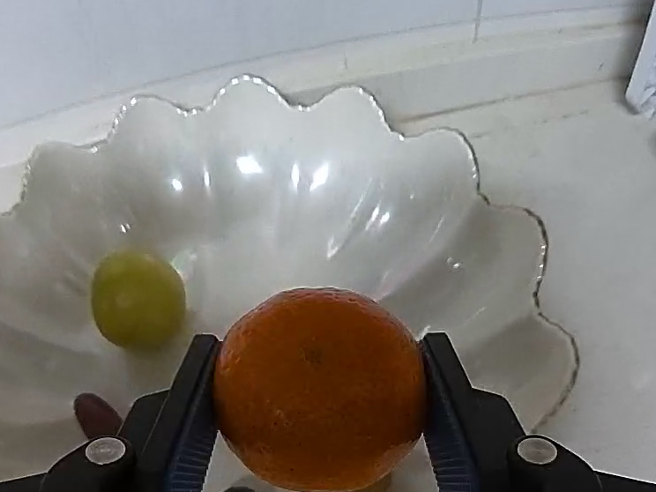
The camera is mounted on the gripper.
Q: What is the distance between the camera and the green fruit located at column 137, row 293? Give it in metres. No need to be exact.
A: 0.24 metres
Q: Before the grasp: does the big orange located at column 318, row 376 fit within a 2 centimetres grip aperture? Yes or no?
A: no
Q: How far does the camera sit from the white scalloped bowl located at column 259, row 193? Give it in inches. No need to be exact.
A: 12 inches
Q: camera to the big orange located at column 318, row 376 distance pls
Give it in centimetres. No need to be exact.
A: 10 centimetres
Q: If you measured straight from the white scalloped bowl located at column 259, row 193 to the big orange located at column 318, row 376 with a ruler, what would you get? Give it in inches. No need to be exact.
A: 8 inches
